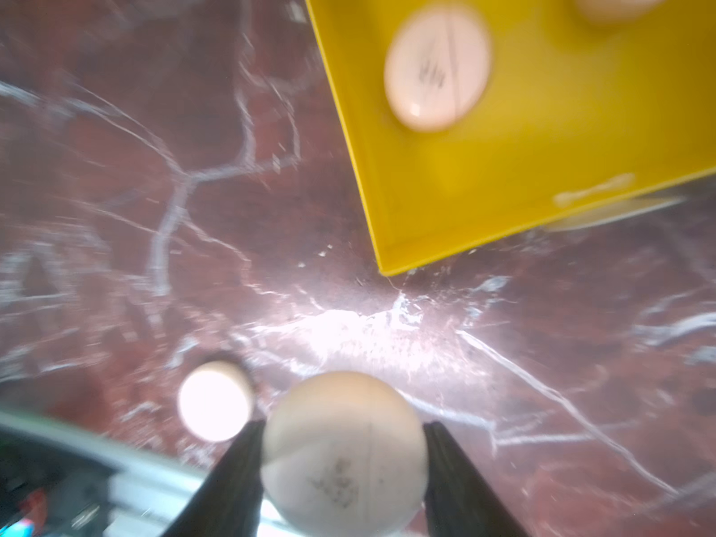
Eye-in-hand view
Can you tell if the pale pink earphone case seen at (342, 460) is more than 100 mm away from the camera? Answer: no
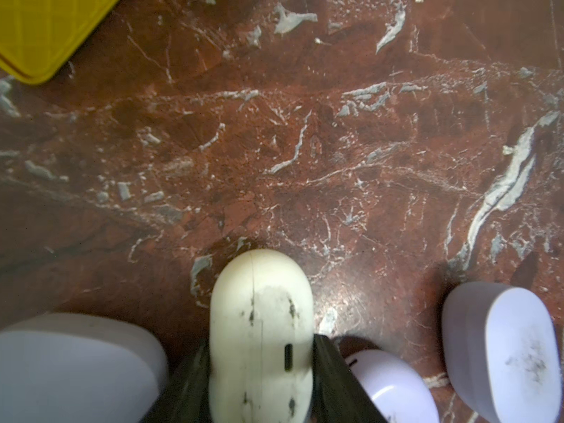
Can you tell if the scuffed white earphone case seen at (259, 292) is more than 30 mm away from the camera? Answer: yes
